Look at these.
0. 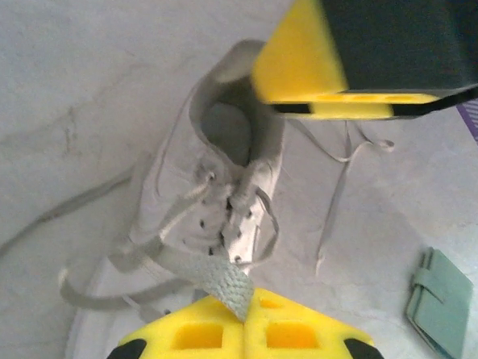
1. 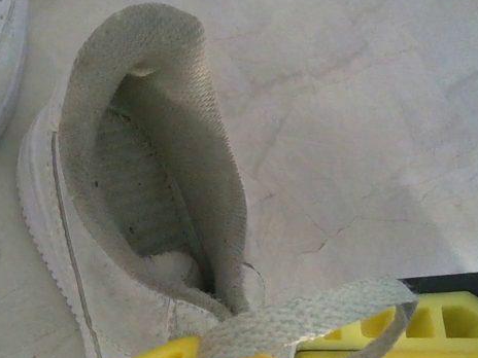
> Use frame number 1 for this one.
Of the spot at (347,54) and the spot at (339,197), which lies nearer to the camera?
the spot at (339,197)
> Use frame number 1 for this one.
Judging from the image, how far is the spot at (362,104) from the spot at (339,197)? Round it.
4 in
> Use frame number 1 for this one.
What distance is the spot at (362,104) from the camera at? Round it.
14 in
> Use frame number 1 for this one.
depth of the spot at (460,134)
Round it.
17 in
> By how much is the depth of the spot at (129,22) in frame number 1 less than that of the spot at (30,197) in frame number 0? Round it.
4 in
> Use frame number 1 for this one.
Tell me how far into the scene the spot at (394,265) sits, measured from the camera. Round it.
13 in
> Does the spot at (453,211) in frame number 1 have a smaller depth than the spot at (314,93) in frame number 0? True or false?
false
